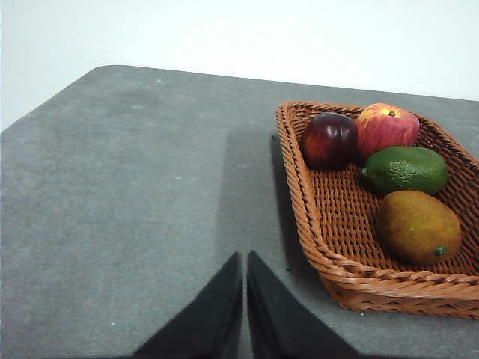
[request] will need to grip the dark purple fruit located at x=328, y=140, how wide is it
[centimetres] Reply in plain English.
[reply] I'd say 6.0 centimetres.
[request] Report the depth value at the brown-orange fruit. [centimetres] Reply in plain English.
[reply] It's 25.5 centimetres away.
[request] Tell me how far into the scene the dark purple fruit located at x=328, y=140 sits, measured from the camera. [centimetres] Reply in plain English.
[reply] Around 36.6 centimetres.
